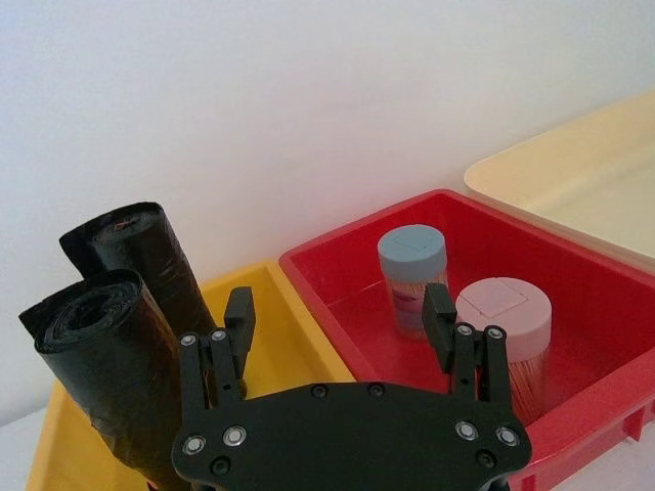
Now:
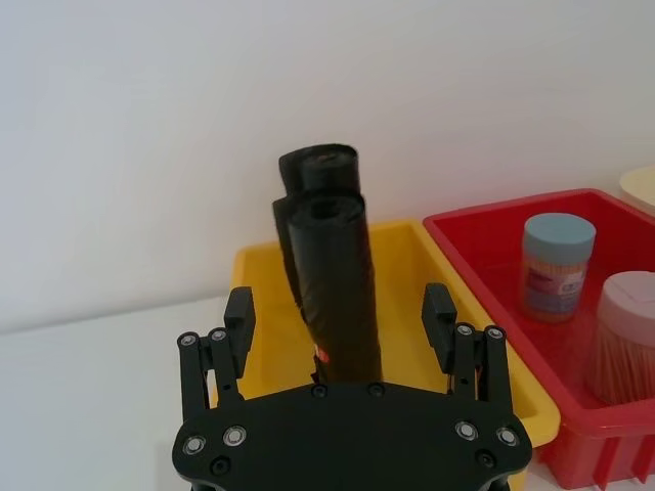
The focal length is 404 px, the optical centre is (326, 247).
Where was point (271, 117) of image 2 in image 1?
[63, 180]
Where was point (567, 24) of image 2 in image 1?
[375, 33]
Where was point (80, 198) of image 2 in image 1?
out of view
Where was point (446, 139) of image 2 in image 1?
[285, 167]
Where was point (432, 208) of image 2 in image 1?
[289, 241]
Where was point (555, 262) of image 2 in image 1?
[413, 281]
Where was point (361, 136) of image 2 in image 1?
[186, 182]
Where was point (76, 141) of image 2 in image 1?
out of view
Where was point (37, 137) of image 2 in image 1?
out of view
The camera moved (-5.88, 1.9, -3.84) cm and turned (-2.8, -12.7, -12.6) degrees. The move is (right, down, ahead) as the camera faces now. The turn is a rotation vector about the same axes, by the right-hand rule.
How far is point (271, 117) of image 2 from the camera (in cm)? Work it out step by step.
Same point in image 1: (63, 180)
Lens distortion: small
With the camera's turn undone = (63, 180) rotated by (2.8, 12.7, 12.6) degrees = (193, 126)
Shift in x = 193 - 271 = -78 px
Pixels from centre = 193 - 326 = -133 px
Depth = (focal length * move right - pixels from centre * move ahead) / shift = (404 * (-5.88) - (-133) * (-3.84)) / (-78) = (-2375.52 - 510.72) / (-78) = -2886.24 / (-78) = 37.0 cm
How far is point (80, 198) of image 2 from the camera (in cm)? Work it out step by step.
Same point in image 1: out of view, so can't triangulate
Depth by eye ~ 36.0 cm
